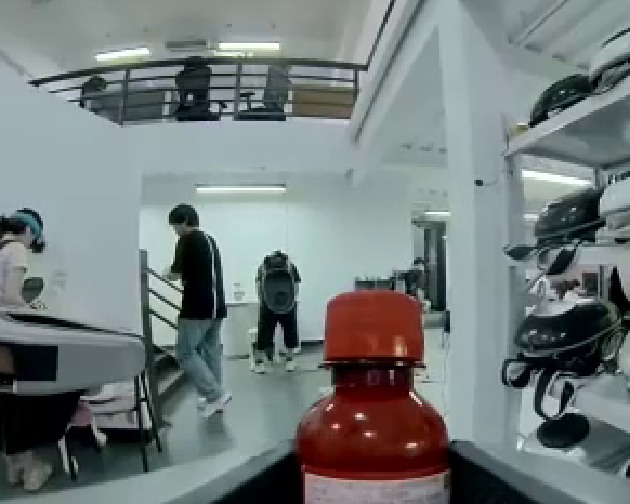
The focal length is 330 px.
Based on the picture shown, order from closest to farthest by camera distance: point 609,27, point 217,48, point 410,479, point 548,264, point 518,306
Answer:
1. point 410,479
2. point 548,264
3. point 518,306
4. point 609,27
5. point 217,48

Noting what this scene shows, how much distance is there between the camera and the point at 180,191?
4.69m

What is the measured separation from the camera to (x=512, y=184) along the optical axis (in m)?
1.12

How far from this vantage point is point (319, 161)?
3972 mm

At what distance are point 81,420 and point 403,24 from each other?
2400 mm

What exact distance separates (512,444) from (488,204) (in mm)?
1011

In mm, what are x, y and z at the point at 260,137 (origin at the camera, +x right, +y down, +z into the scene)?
(-664, -1372, 3915)

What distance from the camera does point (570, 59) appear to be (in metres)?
1.74

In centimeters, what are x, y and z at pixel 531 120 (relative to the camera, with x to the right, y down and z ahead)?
(74.6, -49.3, 97.8)

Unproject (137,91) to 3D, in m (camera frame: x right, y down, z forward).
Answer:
(-2.320, -2.065, 3.937)

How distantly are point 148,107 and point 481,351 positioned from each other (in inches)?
179.96

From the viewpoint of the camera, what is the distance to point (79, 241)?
2151 mm

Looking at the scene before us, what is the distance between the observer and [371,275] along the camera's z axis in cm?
491.6

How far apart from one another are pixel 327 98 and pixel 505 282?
12.061 feet

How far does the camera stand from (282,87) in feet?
13.19

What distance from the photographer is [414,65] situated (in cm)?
189.1

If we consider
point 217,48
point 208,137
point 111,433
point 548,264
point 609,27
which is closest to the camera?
point 548,264

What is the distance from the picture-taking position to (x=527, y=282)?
1.09 m

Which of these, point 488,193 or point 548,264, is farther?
point 488,193

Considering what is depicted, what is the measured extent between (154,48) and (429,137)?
20.496 ft

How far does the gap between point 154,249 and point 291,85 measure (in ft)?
9.40

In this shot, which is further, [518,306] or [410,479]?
[518,306]

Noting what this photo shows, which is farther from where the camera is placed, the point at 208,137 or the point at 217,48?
the point at 217,48
